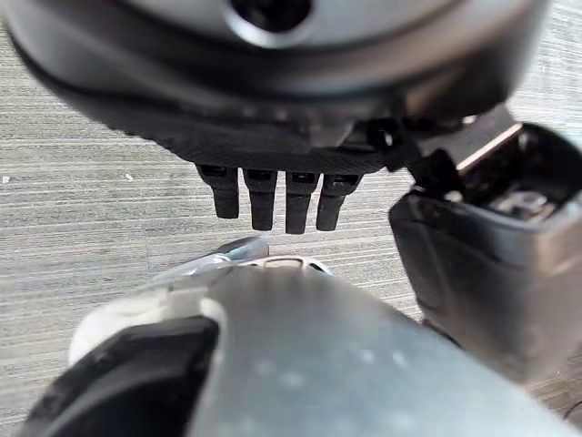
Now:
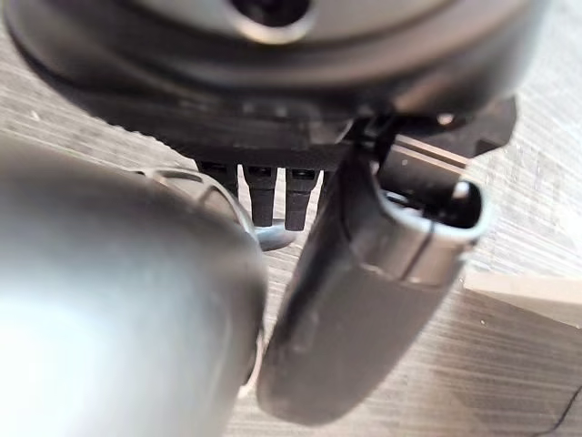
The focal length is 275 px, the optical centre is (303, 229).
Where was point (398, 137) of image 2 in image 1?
moved
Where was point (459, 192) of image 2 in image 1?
moved
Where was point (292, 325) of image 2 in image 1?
on the gripper
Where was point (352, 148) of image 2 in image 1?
on the gripper
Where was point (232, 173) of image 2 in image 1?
on the gripper
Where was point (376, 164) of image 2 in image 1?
on the gripper
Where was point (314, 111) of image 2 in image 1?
on the gripper
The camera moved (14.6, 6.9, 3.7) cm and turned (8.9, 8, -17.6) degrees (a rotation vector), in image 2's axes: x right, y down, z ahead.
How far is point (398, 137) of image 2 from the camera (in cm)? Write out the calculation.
Match in image 1: it moved, so can't triangulate
Depth ≈ 5.0 cm
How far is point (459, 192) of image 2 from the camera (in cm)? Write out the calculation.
Match in image 1: it moved, so can't triangulate
Depth ≈ 5.1 cm
